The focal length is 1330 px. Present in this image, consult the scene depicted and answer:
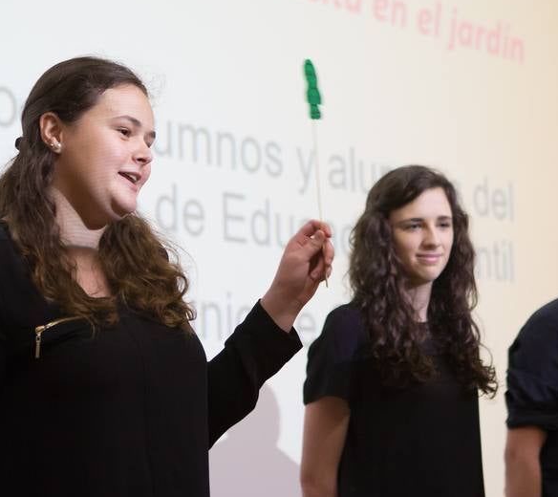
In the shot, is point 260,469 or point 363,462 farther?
point 260,469

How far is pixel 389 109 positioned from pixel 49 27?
1269 mm

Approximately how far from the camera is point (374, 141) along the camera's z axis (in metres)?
3.87

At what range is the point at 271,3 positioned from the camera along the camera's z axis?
363 centimetres

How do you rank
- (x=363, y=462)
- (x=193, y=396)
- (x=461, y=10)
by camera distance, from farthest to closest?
(x=461, y=10) > (x=363, y=462) > (x=193, y=396)

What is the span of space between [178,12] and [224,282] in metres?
0.69

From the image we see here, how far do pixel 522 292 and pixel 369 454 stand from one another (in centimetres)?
195

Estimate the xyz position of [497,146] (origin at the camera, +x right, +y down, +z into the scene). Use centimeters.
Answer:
(71, -33, 432)

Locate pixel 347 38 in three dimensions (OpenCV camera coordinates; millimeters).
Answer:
(198, -609, 3842)

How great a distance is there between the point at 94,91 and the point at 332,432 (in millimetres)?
1003

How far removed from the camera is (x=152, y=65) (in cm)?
324

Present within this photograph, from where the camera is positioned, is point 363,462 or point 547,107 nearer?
point 363,462

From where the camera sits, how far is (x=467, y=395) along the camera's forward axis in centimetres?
252

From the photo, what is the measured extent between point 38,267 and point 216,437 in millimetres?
410

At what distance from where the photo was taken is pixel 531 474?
2.66 meters

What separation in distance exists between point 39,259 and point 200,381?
258 millimetres

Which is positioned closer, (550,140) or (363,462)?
(363,462)

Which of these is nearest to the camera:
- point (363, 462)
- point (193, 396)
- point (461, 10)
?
point (193, 396)

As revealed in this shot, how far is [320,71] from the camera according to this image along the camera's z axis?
3.74 metres

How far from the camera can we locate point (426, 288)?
8.73 feet

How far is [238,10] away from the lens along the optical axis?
11.5ft

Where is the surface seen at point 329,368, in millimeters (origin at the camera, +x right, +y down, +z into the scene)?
(94, 225, 2507)

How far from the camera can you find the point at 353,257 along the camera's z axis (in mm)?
2680
